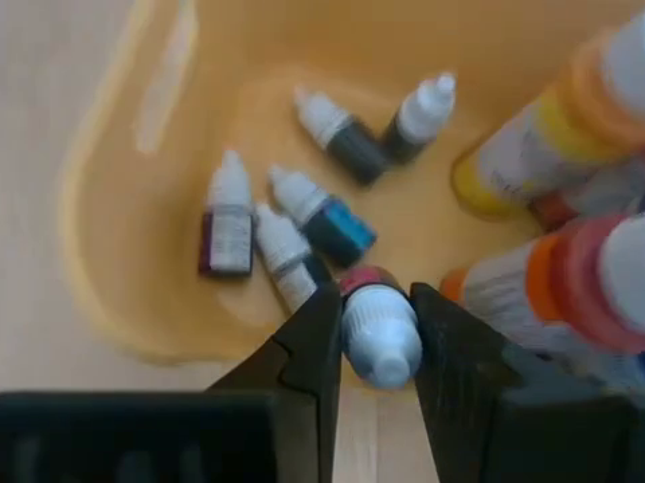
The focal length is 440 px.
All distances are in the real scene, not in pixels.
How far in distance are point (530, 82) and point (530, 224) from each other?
0.060 metres

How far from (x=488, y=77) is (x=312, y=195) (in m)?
0.086

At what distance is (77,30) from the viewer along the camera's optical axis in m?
0.178

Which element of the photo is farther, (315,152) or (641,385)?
(315,152)

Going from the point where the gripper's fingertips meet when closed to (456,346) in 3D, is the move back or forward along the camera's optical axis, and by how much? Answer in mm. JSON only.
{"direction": "back", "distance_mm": 35}

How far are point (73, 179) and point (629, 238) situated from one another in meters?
0.120

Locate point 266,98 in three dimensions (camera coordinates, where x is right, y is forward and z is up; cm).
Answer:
(-2.4, 18.4, 6.1)

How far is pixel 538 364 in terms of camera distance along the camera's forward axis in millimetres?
67

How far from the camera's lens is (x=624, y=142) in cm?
12.5

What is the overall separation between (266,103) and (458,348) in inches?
5.59

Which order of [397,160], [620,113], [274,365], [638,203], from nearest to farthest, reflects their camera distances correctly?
[274,365], [620,113], [638,203], [397,160]

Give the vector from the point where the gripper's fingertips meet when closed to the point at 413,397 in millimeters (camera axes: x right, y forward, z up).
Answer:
(22, 54, -40)

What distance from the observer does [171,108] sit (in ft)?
0.409

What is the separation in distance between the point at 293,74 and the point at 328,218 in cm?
7.1

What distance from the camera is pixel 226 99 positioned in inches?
6.62

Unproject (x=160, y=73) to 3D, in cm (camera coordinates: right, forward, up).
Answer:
(-4.2, 11.3, 4.4)

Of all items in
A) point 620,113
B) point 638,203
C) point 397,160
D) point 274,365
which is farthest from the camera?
point 397,160

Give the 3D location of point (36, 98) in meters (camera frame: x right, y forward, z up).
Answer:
(-0.110, 0.168, 0.055)

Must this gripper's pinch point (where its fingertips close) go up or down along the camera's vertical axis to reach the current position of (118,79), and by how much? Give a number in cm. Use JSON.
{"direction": "up", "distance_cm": 5.4}

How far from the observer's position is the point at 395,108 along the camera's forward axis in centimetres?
19.3

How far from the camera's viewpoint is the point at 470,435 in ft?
0.225

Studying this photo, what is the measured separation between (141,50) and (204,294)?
0.281ft

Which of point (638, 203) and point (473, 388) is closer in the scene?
point (473, 388)

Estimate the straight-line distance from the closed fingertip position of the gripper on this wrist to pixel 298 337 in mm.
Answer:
38

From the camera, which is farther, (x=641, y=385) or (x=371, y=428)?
(x=371, y=428)

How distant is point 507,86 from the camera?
0.568ft

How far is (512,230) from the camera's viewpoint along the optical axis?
0.187 metres
